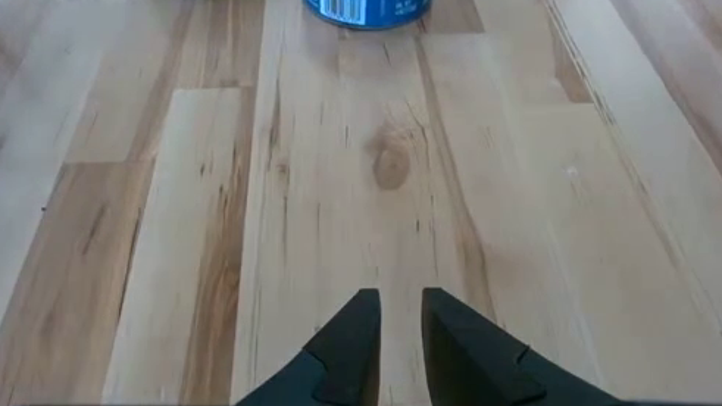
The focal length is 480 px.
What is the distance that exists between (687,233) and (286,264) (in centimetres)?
17.1

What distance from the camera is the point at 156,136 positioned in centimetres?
23.2

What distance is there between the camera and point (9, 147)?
22.7 centimetres

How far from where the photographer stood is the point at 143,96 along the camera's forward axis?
0.819 ft

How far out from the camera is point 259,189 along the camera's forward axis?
21.3 centimetres

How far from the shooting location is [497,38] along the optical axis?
284 millimetres

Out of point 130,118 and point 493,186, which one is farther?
point 130,118

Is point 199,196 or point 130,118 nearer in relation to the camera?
point 199,196

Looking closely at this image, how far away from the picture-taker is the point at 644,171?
223 millimetres

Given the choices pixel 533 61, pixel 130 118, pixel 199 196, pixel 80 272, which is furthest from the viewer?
pixel 533 61

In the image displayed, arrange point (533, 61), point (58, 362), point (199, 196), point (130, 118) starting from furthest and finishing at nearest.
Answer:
point (533, 61) > point (130, 118) > point (199, 196) > point (58, 362)

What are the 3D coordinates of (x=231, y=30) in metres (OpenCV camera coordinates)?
(-0.076, -0.102, 0.286)

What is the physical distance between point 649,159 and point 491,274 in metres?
0.11

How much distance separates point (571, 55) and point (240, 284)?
22.3 centimetres

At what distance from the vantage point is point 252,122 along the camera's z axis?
239 millimetres

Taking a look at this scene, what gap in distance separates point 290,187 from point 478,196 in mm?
84

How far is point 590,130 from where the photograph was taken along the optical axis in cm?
23.9

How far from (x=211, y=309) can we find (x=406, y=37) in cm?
19.2

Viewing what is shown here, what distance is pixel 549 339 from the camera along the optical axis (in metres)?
0.17

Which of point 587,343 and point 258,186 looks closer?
point 587,343

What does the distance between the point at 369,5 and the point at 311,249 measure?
15.4 cm

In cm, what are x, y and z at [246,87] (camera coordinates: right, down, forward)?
(-6.1, -6.1, 25.5)

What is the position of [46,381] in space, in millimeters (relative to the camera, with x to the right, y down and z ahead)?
(-109, 62, 161)
